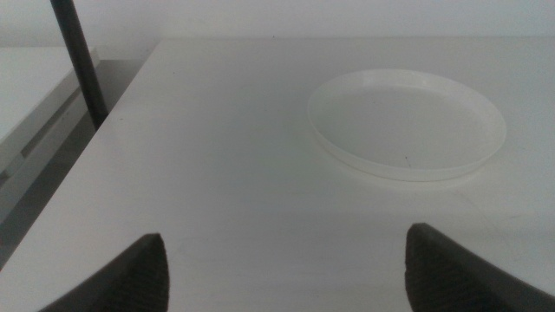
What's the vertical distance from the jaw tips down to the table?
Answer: 12 cm.
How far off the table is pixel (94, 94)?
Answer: 3 cm.
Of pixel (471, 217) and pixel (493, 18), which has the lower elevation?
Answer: Pixel (471, 217).
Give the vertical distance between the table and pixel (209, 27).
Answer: 2 cm.
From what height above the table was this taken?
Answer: 22 cm.
